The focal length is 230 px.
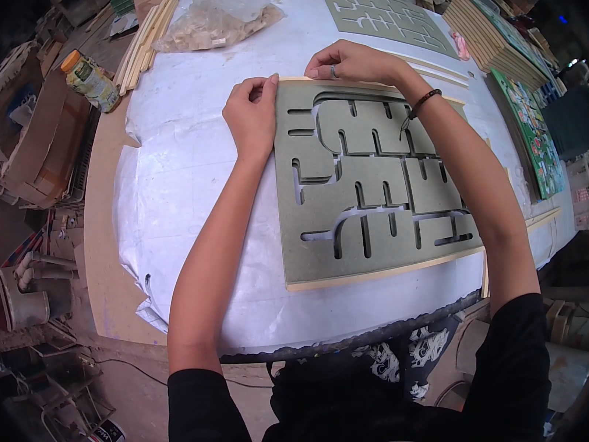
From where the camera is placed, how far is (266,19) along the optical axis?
13.23 inches

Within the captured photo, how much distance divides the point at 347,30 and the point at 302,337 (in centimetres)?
62.8

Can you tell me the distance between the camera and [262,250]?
1.006ft

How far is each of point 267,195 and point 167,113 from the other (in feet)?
0.768

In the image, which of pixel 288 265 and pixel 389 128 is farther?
pixel 389 128

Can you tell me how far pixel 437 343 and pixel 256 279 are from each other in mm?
427

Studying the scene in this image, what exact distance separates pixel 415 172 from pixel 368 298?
20.8 centimetres

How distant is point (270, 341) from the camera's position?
0.937 ft

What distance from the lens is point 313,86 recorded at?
12.03 inches

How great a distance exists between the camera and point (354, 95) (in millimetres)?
328

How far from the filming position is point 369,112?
32.1cm

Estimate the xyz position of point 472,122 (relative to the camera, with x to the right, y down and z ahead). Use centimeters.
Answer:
(42.1, -23.0, 37.4)

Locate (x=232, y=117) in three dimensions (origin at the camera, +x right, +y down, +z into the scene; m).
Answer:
(-0.081, -0.135, 0.268)

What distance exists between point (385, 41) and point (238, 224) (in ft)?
1.725

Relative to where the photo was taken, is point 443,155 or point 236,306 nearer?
point 443,155

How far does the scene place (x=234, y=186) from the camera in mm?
261

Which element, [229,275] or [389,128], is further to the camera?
[389,128]

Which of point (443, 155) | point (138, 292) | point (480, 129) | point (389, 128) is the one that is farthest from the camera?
point (480, 129)

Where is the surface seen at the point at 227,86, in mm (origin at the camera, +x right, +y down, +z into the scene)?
(-115, -228, 325)

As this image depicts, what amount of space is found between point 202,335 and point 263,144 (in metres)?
0.243

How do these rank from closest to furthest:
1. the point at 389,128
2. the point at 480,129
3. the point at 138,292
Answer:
the point at 138,292
the point at 389,128
the point at 480,129

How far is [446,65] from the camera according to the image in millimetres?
383

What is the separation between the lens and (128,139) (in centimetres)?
30.0
